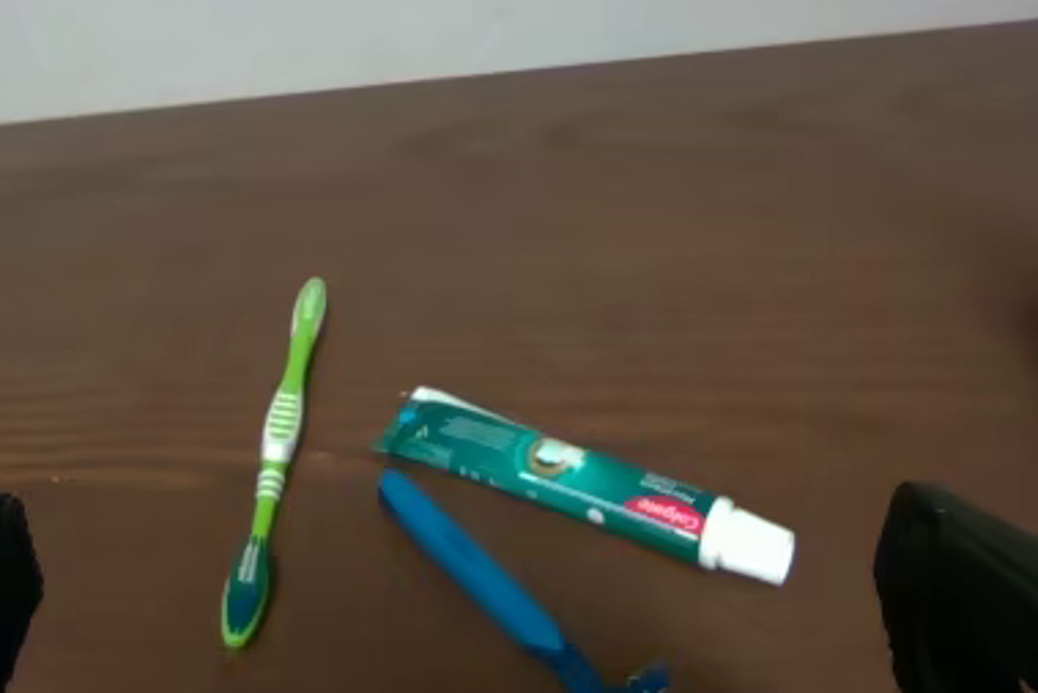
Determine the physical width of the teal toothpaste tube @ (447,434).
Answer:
about 2.2 cm
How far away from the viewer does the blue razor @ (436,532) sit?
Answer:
about 27.9 cm
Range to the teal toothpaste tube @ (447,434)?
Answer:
about 31.6 cm
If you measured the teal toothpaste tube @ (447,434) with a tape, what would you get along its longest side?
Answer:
about 13.9 cm
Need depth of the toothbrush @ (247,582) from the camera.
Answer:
about 27.5 cm
